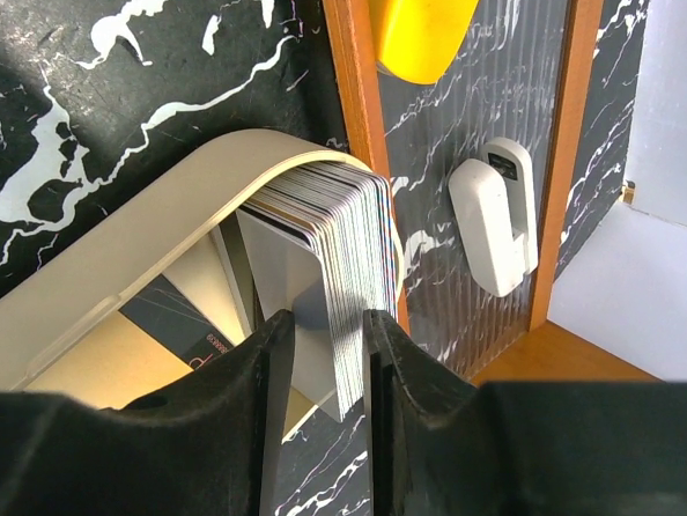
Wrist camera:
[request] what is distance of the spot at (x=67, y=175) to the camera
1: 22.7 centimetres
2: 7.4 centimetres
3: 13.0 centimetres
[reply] 3
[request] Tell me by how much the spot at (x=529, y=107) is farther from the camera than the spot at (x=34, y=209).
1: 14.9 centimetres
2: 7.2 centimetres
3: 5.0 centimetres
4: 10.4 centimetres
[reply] 1
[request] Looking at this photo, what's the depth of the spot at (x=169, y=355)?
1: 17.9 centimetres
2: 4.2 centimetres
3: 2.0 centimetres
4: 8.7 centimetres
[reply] 1
